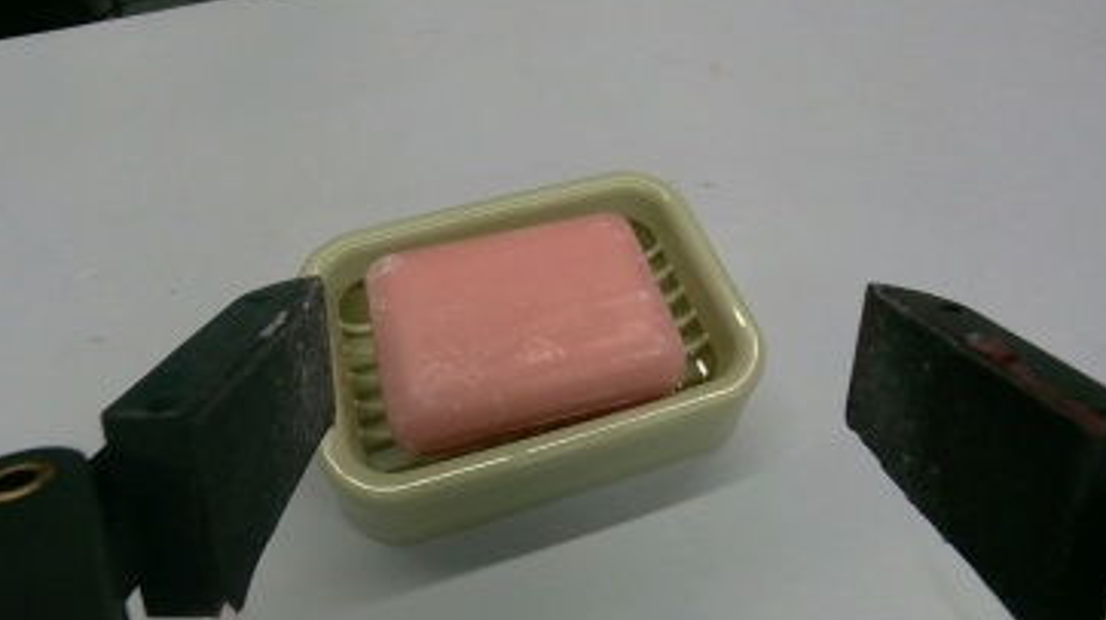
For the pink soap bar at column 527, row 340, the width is 7.4 centimetres.
